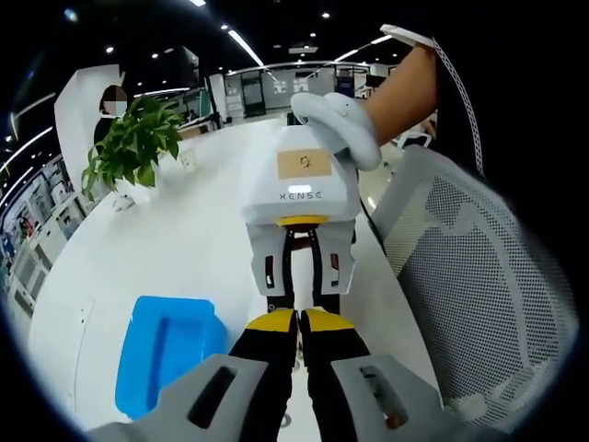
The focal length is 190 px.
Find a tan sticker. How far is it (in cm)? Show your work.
Pixel: (301, 163)
Edge pixels: (277, 165), (330, 161)
Apparent size = sqrt((330 - 277)^2 + (165 - 161)^2) = 53 px
Physical size ≈ 2.6 cm
Depth = focal length * physical size / apparent size = 190 * 2.6 / 53 = 9.3 cm
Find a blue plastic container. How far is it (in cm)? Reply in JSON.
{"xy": [172, 331], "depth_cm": 18.8}
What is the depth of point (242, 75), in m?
4.618
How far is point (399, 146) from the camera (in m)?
1.744
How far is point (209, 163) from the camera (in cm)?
69.8
